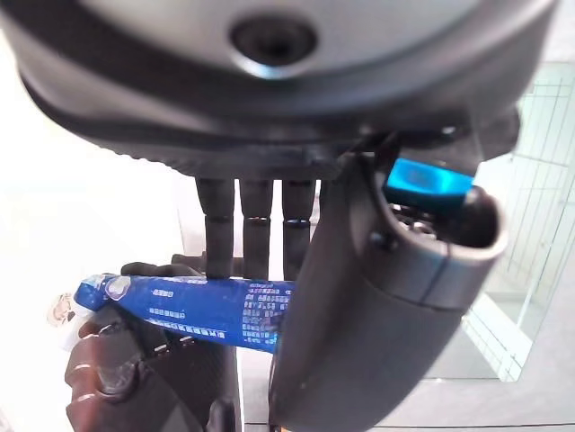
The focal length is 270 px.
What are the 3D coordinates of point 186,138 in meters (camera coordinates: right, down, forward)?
(-0.020, -0.018, 0.054)

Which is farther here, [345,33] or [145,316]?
[145,316]

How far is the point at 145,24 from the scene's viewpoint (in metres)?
0.042

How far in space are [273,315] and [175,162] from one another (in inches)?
2.81

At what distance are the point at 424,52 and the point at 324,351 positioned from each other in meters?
0.063

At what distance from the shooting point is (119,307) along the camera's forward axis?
0.498 feet

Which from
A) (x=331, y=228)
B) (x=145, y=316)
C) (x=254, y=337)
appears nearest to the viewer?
(x=331, y=228)

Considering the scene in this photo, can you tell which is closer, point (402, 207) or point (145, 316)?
point (402, 207)

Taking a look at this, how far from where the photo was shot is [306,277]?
2.75 inches

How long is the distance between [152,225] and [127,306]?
20.02 inches

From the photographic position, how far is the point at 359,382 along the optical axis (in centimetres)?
6.4

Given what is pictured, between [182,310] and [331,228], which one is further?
[182,310]

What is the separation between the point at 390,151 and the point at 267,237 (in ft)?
0.364

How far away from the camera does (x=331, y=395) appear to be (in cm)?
6.9

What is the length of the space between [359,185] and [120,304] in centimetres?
15.2

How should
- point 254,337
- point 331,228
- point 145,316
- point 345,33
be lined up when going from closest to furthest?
point 345,33
point 331,228
point 254,337
point 145,316

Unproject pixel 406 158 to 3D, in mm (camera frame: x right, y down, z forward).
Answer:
(23, -13, 52)

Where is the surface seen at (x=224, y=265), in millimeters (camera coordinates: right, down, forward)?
(-34, 21, 145)

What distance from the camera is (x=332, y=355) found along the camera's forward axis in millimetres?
64

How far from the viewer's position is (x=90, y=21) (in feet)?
0.139

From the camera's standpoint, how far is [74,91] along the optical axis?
50mm

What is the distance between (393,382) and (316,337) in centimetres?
1.9

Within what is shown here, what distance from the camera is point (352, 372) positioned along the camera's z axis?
0.208ft
